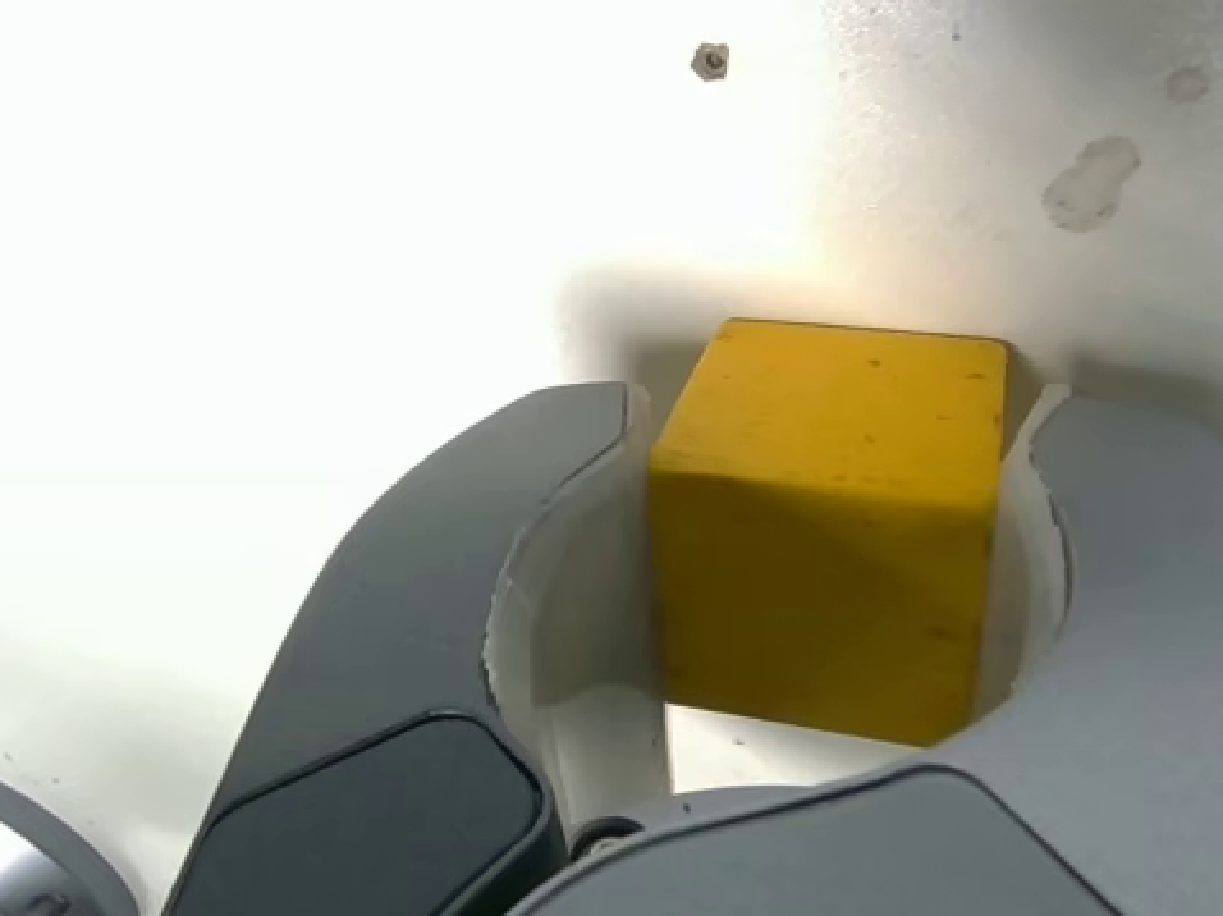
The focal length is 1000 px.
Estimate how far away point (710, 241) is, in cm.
14.3
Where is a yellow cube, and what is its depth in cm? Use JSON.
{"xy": [832, 525], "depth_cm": 11.0}
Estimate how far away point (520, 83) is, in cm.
13.8
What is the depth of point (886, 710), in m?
0.119
